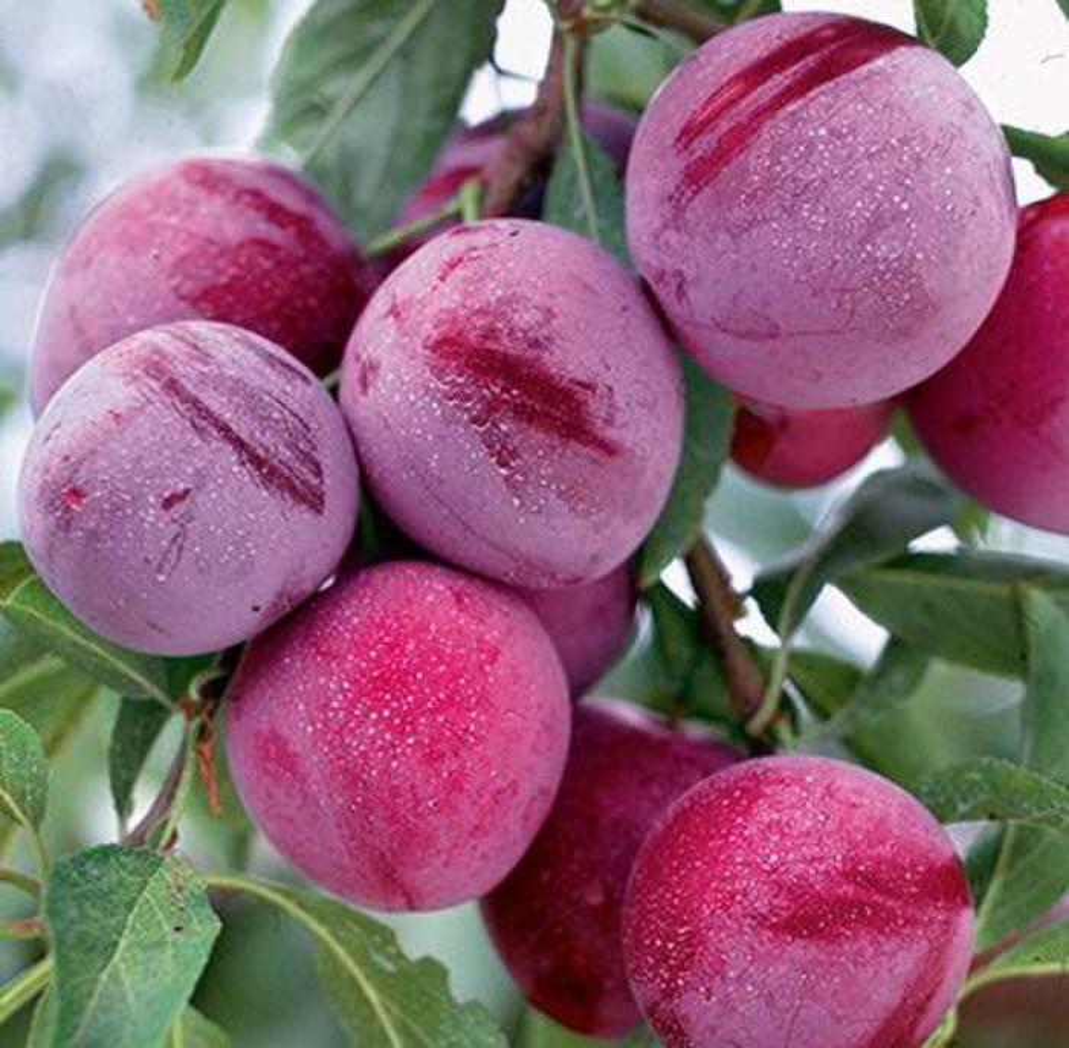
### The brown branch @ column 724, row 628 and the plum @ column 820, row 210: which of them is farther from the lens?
the brown branch

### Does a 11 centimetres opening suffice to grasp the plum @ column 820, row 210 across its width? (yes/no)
yes

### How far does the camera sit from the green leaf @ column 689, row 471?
approx. 51.9 centimetres

